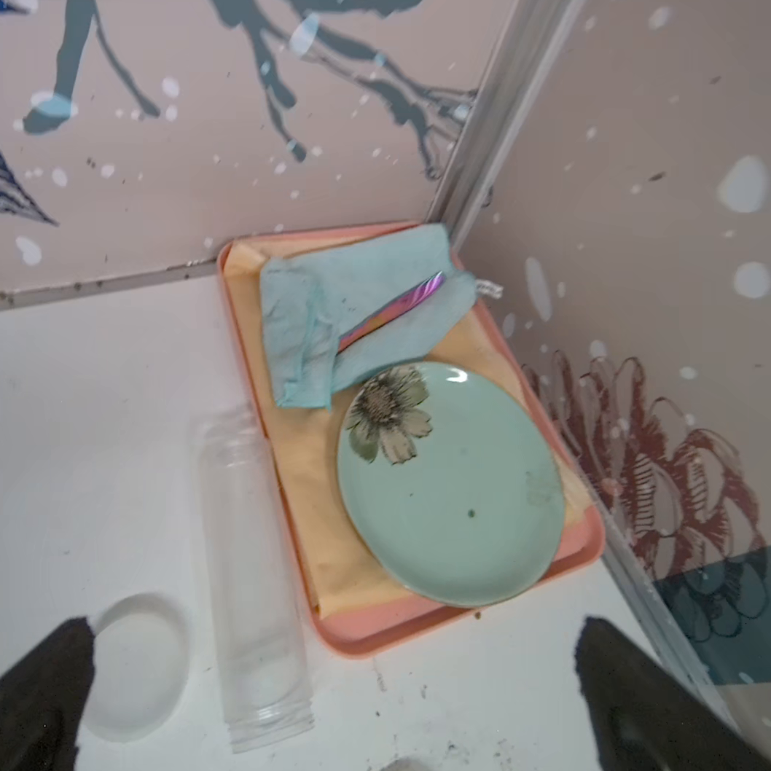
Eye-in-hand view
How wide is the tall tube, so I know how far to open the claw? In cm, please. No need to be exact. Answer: 6
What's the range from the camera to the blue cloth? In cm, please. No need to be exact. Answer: 50
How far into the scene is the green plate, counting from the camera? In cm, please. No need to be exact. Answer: 41
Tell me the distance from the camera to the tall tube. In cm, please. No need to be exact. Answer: 36
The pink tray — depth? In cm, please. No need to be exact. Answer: 35
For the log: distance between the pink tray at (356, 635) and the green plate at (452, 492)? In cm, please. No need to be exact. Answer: 13
